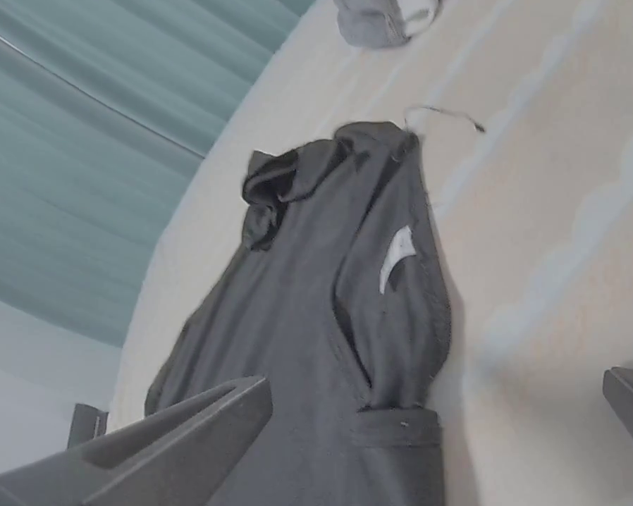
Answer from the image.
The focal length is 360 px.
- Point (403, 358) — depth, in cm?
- Around 14.8 centimeters.
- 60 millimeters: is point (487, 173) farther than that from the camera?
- Yep.
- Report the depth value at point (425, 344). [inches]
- It's 5.6 inches away.
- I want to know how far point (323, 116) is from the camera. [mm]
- It's about 388 millimeters away.
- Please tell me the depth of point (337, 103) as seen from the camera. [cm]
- Maybe 36.7 centimeters.
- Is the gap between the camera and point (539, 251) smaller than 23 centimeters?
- Yep.
